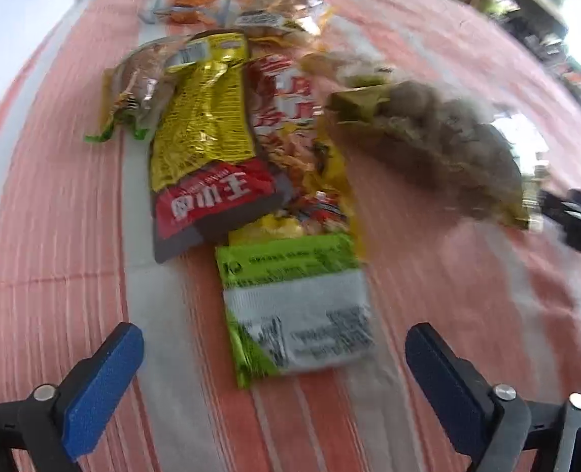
Given the point at (315, 453) and the point at (260, 141), return the one farther from the camera.
the point at (260, 141)
What's the distance from my viewpoint to the striped tablecloth @ (40, 241)?
0.115 meters
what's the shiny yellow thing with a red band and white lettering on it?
a snack wrapper or packet
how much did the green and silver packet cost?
can't tell from the photo
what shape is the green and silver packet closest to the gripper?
roughly square
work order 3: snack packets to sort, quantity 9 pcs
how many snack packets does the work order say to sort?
9 pcs
How far is the point at (262, 44) from where the picture was taken?
0.201 meters
